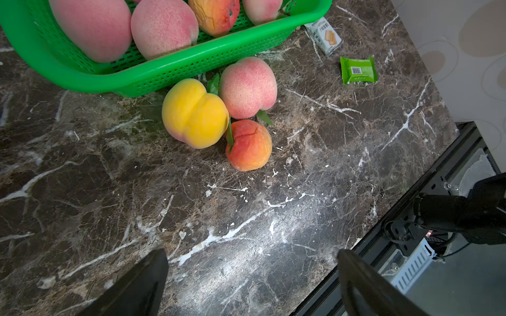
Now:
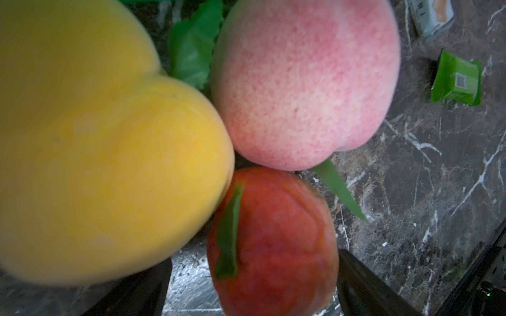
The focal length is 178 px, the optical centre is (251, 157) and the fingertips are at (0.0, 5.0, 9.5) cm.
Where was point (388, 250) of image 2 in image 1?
[331, 169]
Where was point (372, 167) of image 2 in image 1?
[308, 124]
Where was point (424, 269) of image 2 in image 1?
[365, 183]
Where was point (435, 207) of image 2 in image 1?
[364, 145]
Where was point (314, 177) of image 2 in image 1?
[273, 131]
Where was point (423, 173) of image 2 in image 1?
[348, 125]
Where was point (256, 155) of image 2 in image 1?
[235, 113]
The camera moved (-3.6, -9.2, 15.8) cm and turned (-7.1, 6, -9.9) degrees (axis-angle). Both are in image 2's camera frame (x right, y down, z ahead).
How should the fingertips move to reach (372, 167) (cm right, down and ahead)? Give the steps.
In image 1: (308, 124)
Lens distortion: small
Without the rotation = (308, 124) rotated by (7.1, -6, 9.9) degrees = (296, 111)
Shift in x = 296 - 372 = -76 px
Pixels from centre = 296 - 251 = 45 px
Depth = (focal length * move right - pixels from centre * move ahead) / shift = (178 * (-3.6) - 45 * 15.8) / (-76) = (-640.8 - 711) / (-76) = -1351.8 / (-76) = 17.8 cm
Right of the camera = (x - centre x) * depth / focal length = (372 - 251) * 17.8 / 178 = 12.1 cm
Down from the camera = (y - centre y) * depth / focal length = (167 - 157) * 17.8 / 178 = 1.0 cm
From the fingertips = (right, down, depth) - fingertips = (12.1, 1.0, 17.8) - (0.0, 5.0, 9.5) = (12.1, -4.0, 8.3) cm
Between the fingers? no
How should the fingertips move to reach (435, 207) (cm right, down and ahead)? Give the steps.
In image 1: (364, 145)
Lens distortion: small
Without the rotation = (364, 145) rotated by (7.1, -6, 9.9) degrees = (343, 141)
Shift in x = 343 - 435 = -92 px
Pixels from centre = 343 - 251 = 92 px
Depth = (focal length * move right - pixels from centre * move ahead) / shift = (178 * (-3.6) - 92 * 15.8) / (-92) = (-640.8 - 1453.6) / (-92) = -2094.4 / (-92) = 22.8 cm
Right of the camera ~ 23.7 cm
Down from the camera ~ 6.0 cm
From the fingertips = (right, down, depth) - fingertips = (23.7, 6.0, 22.8) - (0.0, 5.0, 9.5) = (23.7, 1.0, 13.3) cm
Between the fingers? no
